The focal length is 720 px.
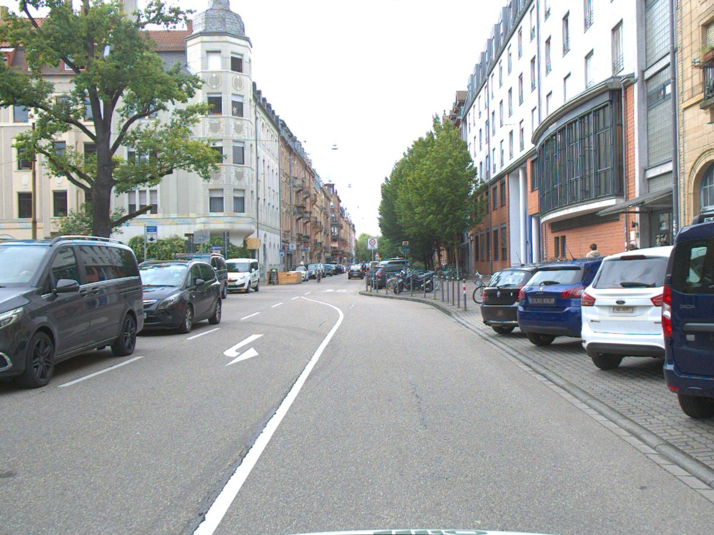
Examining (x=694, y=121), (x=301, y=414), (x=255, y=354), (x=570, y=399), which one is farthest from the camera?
(x=694, y=121)

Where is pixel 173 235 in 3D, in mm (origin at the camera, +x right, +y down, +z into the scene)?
(-14474, -2419, 57635)

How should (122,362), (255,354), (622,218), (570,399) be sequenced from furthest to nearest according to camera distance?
(622,218) > (255,354) > (122,362) > (570,399)

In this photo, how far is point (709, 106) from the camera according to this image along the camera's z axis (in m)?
16.2

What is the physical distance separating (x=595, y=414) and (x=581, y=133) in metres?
23.4

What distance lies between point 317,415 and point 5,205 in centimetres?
5795

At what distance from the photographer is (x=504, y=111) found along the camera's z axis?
50439 millimetres

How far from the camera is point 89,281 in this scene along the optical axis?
1090cm

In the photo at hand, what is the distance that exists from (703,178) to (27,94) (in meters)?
35.1

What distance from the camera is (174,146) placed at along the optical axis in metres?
41.8

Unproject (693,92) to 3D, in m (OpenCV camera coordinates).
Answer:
(9.61, -4.76, 20.12)

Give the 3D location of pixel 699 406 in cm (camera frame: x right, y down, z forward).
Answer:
(317, 123, 654)

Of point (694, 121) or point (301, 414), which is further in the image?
point (694, 121)

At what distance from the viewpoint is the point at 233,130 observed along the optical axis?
57.1 meters

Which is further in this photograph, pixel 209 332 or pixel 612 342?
pixel 209 332

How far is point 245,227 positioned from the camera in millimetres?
57824

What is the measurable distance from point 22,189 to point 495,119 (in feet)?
122

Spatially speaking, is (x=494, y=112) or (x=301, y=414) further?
(x=494, y=112)

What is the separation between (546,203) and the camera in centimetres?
3415

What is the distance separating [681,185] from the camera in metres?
21.1

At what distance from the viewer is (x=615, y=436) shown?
623 cm

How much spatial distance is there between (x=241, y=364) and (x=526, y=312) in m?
4.82

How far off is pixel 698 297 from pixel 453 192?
152 ft
